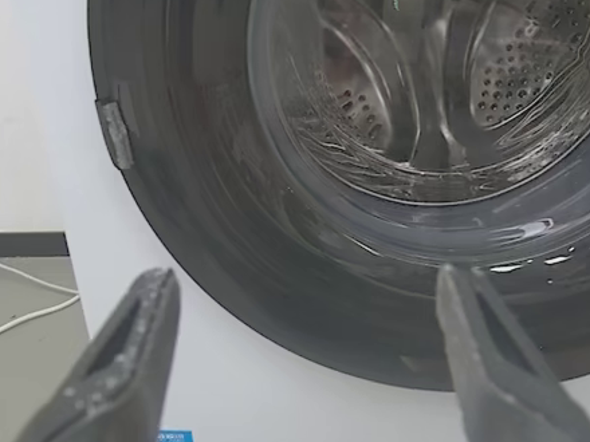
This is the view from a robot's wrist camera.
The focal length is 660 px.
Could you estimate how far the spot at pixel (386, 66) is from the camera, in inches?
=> 19.5 inches, roughly.
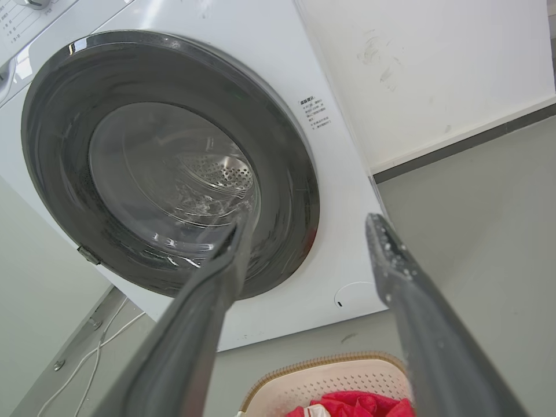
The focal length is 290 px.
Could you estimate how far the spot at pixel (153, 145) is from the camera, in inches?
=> 20.2 inches, roughly.
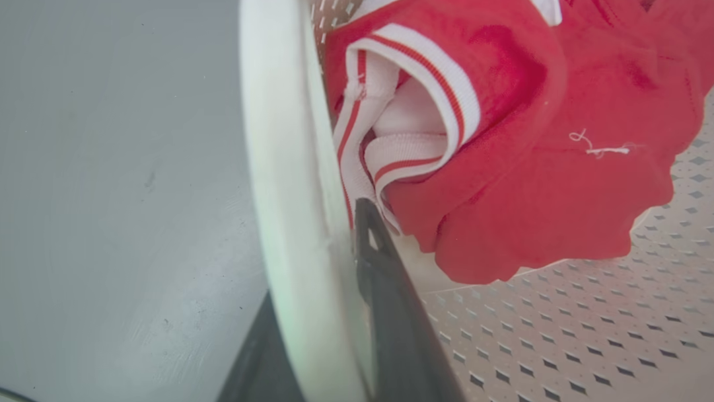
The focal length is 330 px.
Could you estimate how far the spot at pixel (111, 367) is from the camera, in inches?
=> 9.1 inches, roughly.
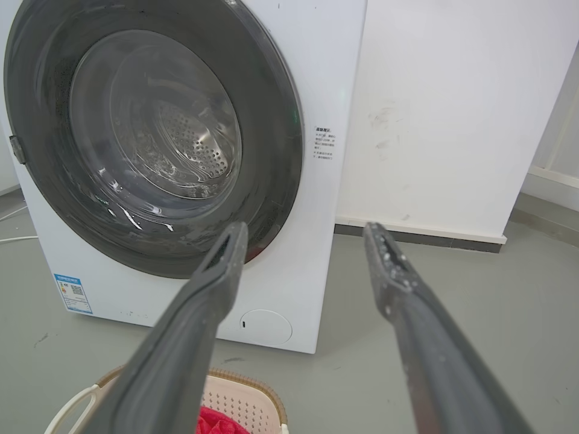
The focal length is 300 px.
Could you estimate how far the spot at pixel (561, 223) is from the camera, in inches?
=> 50.8 inches, roughly.
